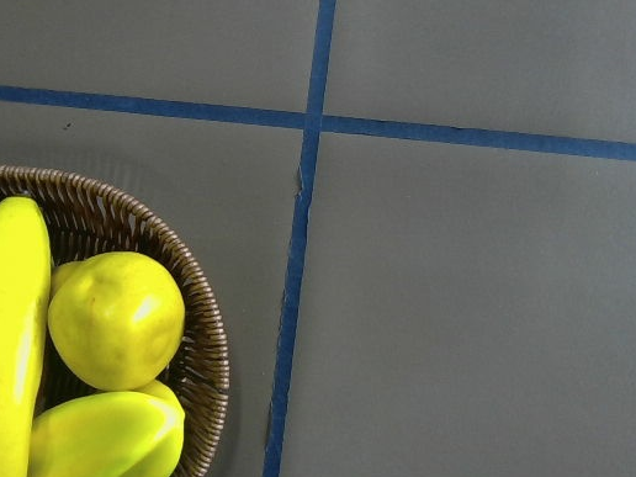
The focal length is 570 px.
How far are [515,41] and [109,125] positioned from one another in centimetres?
25.8

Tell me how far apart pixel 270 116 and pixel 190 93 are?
54 mm

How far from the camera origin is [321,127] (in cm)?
35.5

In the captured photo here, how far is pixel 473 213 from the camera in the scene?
0.345 metres

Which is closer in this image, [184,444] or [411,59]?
[184,444]

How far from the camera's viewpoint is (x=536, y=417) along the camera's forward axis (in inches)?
13.45

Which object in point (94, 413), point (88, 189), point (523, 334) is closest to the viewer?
point (94, 413)

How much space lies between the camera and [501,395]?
1.128 feet

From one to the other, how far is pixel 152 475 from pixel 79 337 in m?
0.085

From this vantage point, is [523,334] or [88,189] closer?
[88,189]

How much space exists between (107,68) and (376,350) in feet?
0.814

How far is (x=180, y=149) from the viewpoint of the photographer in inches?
14.24

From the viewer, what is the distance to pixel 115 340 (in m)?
0.280

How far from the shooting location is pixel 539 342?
342 mm

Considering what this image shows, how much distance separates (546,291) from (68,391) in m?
0.285

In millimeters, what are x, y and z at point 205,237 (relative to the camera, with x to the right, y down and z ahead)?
(-71, -1, 360)

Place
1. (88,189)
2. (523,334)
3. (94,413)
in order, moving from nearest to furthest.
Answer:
1. (94,413)
2. (88,189)
3. (523,334)

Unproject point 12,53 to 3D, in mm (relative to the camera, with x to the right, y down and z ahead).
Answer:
(-200, -121, 373)

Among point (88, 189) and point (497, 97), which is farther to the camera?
point (497, 97)

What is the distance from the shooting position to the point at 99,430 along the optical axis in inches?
11.46

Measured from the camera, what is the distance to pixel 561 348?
13.41 inches

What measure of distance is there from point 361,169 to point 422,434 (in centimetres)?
16.6

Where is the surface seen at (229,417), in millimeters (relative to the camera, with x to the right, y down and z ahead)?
(-55, 112, 356)
